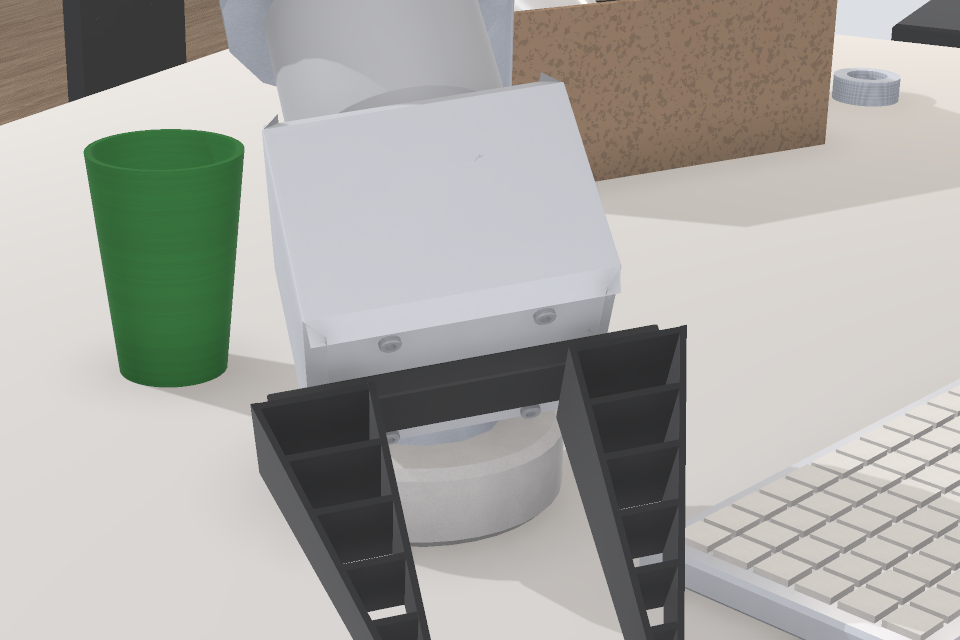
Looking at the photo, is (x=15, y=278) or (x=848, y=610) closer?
(x=848, y=610)

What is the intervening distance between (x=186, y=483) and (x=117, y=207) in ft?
0.474

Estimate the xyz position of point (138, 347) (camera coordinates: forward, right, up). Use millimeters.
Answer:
(901, -165, -13)

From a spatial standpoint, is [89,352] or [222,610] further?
[89,352]

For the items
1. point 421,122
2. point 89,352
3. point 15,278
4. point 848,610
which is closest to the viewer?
point 421,122

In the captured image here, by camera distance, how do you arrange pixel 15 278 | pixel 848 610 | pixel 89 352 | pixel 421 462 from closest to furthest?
pixel 848 610 → pixel 421 462 → pixel 89 352 → pixel 15 278

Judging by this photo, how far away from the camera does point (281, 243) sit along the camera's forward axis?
0.415m

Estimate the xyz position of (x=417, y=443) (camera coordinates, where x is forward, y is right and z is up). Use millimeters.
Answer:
(766, -26, -51)

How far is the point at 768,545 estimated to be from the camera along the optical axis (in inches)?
28.70

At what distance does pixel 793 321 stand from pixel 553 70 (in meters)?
0.283

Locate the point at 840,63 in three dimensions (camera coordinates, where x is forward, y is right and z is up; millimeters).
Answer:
(1606, 311, 221)

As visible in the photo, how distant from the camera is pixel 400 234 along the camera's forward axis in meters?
0.401

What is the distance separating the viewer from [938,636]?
67.0 centimetres

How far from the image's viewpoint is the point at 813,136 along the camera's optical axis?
4.420 ft

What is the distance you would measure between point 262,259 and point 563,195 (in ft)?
2.288

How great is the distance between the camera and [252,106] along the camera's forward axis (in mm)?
1428

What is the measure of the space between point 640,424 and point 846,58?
4.165 feet

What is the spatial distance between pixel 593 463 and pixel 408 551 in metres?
0.046

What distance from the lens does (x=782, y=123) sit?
132.7 centimetres

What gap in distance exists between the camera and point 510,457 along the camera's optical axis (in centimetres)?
75.9

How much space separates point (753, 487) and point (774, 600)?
0.093m

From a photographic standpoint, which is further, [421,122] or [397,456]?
[397,456]

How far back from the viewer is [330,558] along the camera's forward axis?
1.252 ft
